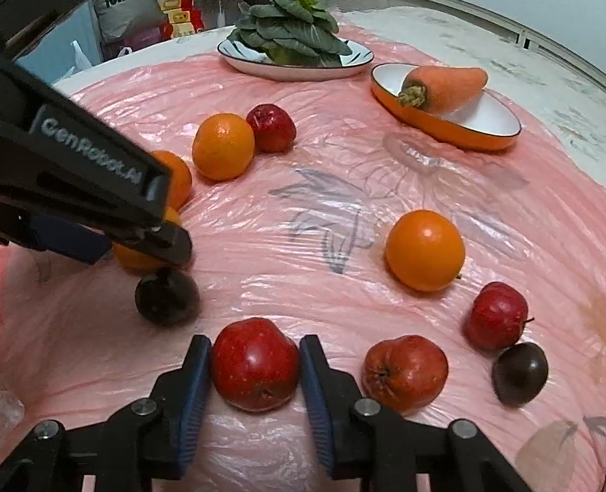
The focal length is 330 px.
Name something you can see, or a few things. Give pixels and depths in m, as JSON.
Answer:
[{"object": "small apple", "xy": [496, 315], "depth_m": 0.130}, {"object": "red apple", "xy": [255, 363], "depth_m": 0.098}, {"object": "carrot", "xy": [447, 104], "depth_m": 0.264}, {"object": "orange", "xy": [424, 251], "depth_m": 0.146}, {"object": "dark plum", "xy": [167, 296], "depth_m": 0.123}]

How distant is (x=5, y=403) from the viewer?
88 mm

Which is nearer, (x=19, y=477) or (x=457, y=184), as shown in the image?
(x=19, y=477)

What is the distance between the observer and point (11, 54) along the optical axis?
0.055 metres

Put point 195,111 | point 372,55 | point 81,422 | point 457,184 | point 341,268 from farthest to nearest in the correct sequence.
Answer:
point 372,55, point 195,111, point 457,184, point 341,268, point 81,422

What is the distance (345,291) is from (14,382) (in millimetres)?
165

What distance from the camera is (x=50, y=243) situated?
0.421 ft

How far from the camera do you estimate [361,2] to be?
1.561 m

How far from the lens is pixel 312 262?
161 mm

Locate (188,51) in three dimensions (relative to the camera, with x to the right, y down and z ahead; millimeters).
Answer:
(-155, -284, 399)

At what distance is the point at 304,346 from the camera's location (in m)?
0.104

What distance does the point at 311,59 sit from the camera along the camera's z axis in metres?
0.310

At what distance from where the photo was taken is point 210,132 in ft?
0.623

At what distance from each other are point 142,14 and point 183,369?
153.8 centimetres

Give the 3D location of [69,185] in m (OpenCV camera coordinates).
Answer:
(-0.062, -0.017, 0.073)

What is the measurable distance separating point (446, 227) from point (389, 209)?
48mm

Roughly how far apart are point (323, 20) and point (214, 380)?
362 mm

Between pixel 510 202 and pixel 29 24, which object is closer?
pixel 29 24
